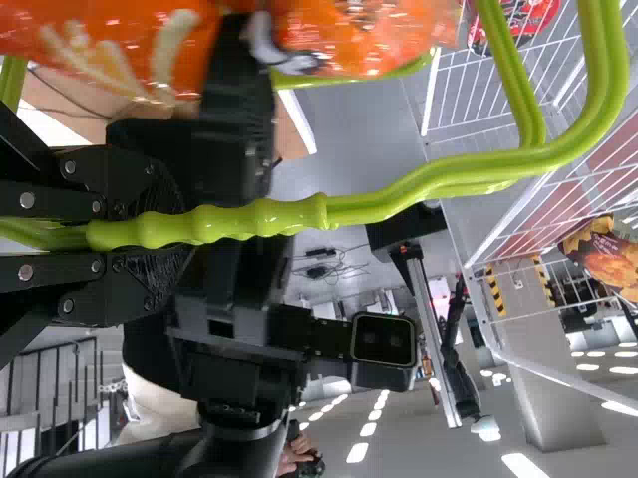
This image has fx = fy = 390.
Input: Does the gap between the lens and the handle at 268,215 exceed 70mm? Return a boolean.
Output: True
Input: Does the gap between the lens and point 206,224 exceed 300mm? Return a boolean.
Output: False
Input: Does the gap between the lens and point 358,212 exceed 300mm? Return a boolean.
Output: False
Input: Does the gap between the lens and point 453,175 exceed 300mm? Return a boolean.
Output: False
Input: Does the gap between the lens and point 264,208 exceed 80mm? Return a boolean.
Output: True
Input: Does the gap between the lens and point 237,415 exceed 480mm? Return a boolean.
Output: False
